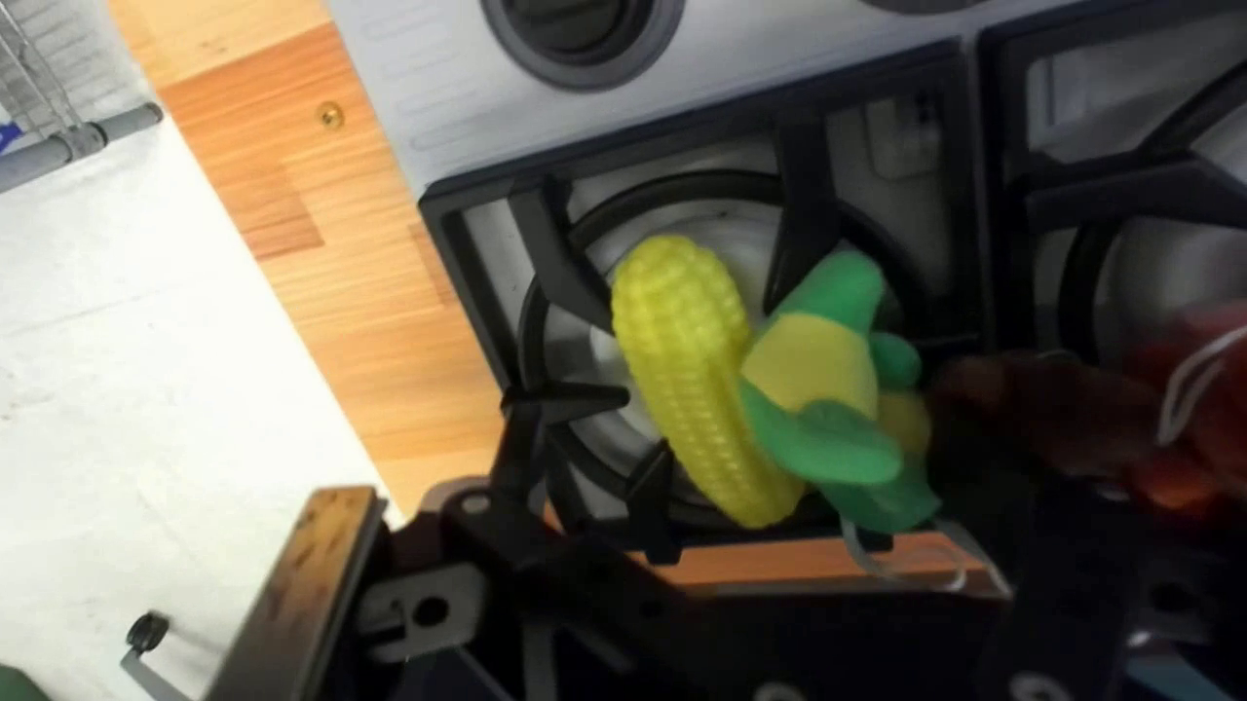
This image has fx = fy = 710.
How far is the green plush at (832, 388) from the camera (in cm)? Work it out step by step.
Real span ~ 5.5 cm
Edges: (790, 295), (897, 531)
Span in pixels = sqrt((897 - 790)**2 + (531 - 295)**2) = 259 px
Distance from the camera = focal length * real span / span in pixels = 710 * 5.5 / 259 = 15.1 cm
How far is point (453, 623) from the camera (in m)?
0.096
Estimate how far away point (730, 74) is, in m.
0.170
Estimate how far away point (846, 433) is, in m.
0.140
